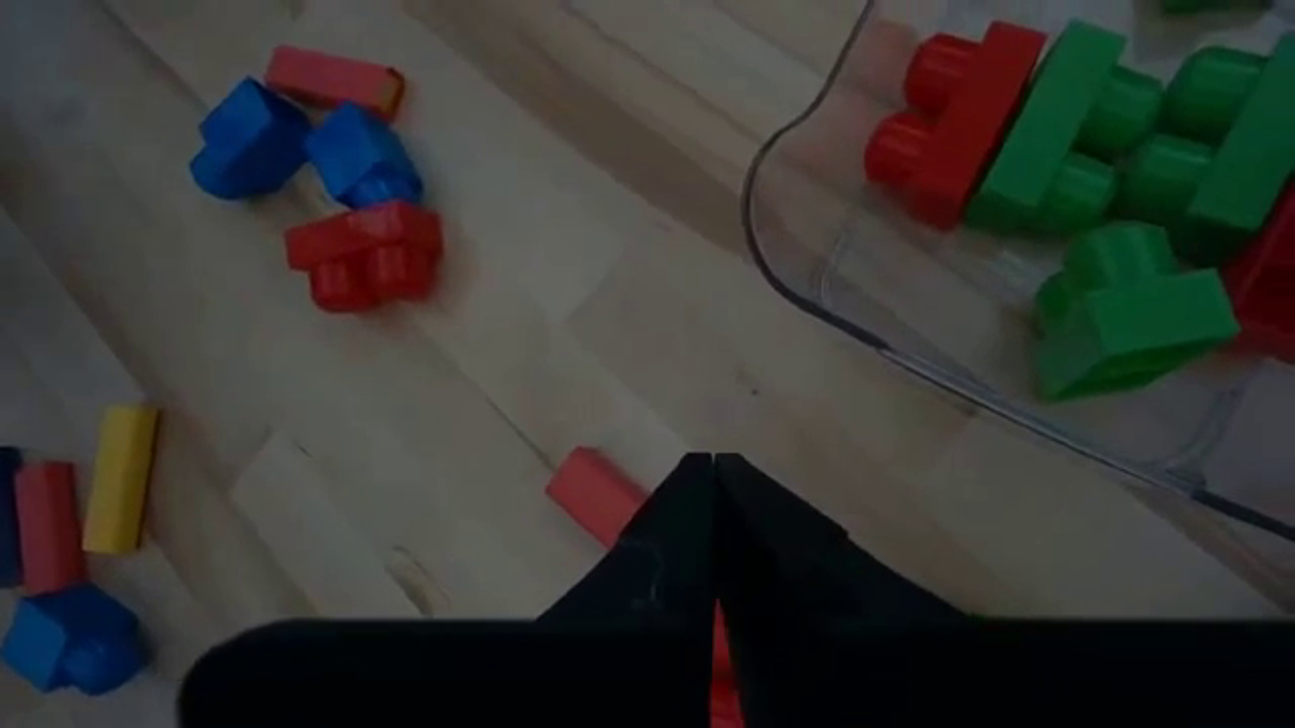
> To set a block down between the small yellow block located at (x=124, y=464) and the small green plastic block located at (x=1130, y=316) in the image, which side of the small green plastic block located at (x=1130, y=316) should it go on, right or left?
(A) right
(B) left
(B)
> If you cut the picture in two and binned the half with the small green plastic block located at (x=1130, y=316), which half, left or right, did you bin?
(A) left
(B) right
(B)
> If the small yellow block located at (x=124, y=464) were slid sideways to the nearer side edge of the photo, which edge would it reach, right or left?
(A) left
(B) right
(A)
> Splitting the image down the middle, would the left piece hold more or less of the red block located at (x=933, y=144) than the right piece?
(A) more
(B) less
(B)
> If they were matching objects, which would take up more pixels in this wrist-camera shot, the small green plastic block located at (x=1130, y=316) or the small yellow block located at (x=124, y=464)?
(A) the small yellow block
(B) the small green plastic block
(B)
